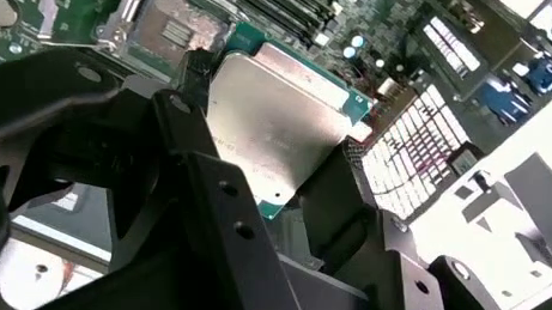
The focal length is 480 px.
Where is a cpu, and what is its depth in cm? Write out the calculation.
Pixel: (273, 121)
Opposite edges: (222, 62), (322, 160)
Size in pixels = √((322 − 222)² + (160 − 62)²) = 140 px
Real size ≈ 4.5 cm
Depth = focal length × real size ÷ size in pixels = 480 × 4.5 ÷ 140 = 15.4 cm
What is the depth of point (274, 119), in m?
0.149
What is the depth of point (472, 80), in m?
0.259
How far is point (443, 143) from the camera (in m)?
0.286
